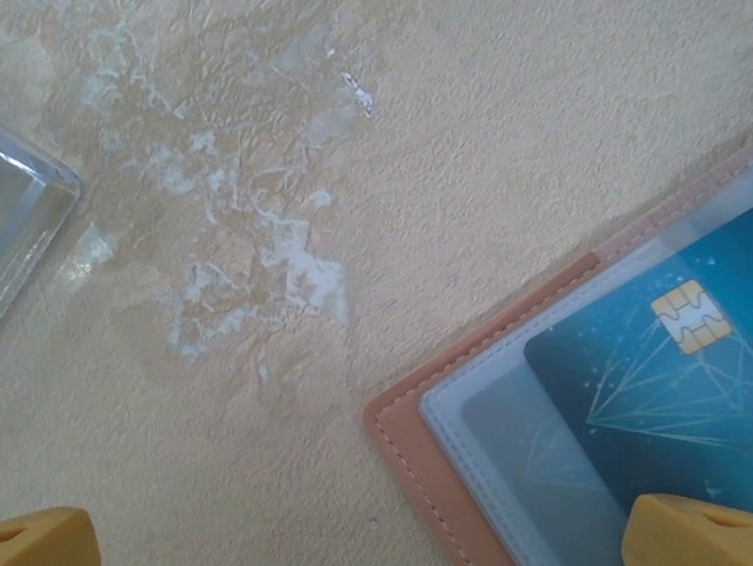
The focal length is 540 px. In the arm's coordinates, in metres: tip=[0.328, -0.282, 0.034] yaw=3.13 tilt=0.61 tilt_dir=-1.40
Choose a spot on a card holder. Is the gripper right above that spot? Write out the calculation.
Card holder: pixel (419, 470)
Where the gripper would land: (366, 505)
Offset right in the picture: about 0.011 m
Offset up in the picture: about 0.007 m
Picture right, in the arm's axes = (cos(yaw), sin(yaw)) = (cos(3.13), sin(3.13)) = (-1.000, 0.012)
Picture up, in the arm's axes = (-sin(yaw), cos(yaw)) = (-0.012, -1.000)
Move = offset right * picture right + offset up * picture up = 0.011 * (-1.000, 0.012) + 0.007 * (-0.012, -1.000) = (-0.011, -0.007) m
Target = tip + move = (0.328, -0.282) + (-0.011, -0.007) = (0.317, -0.289) m
Distance to move = sqrt((-0.011)^2 + (-0.007)^2) = 0.013 m
Lined up (within 0.02 m)? 0.013 < 0.02, so yes
